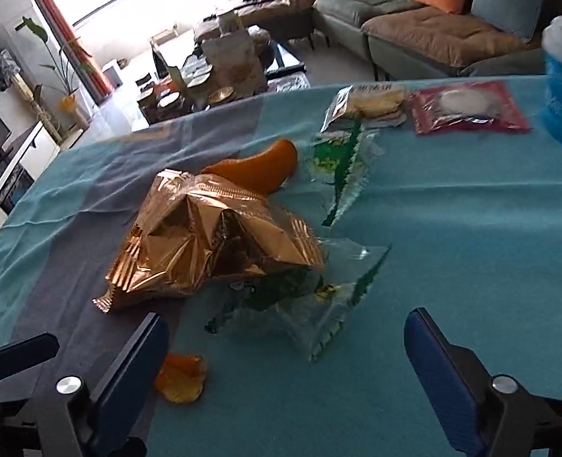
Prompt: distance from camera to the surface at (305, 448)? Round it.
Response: Approx. 11 centimetres

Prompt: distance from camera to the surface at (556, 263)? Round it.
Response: Approx. 12 centimetres

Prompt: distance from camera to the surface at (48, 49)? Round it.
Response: Approx. 239 centimetres

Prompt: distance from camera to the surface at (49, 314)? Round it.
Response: Approx. 20 centimetres

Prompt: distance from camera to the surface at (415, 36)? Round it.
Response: Approx. 103 centimetres

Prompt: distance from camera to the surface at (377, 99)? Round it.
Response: Approx. 23 centimetres

